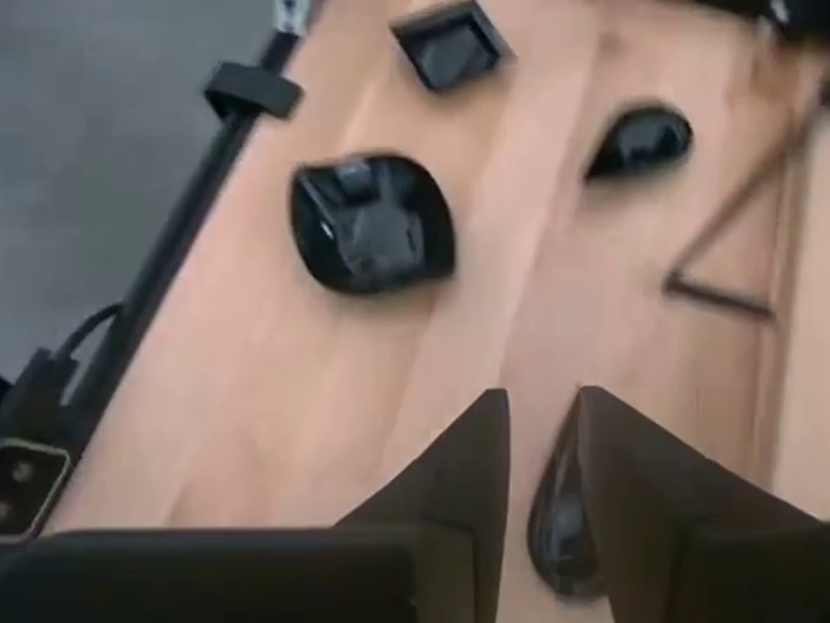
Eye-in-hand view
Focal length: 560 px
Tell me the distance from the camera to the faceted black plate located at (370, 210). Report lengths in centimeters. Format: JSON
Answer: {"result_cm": 31.0}
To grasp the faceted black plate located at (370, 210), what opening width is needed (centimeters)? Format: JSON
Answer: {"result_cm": 8.3}
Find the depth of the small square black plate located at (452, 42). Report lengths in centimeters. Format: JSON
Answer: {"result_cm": 36.9}
